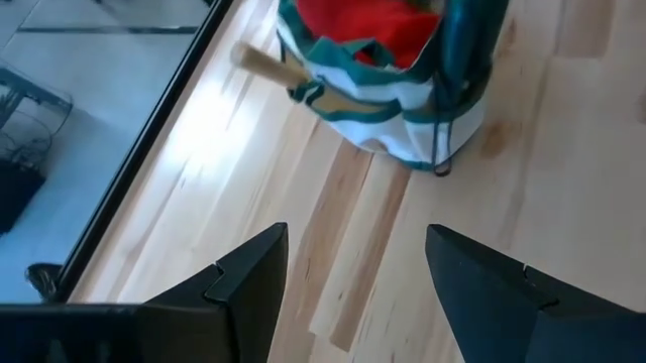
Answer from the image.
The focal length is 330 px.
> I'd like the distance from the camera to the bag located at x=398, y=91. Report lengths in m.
0.216 m
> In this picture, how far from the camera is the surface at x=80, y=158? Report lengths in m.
2.306 m
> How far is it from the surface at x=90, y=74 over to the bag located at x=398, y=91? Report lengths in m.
3.390 m
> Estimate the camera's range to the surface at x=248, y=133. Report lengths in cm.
44.2 cm
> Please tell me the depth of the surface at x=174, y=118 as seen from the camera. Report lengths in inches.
20.5 in
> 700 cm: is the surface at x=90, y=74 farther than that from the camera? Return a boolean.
false
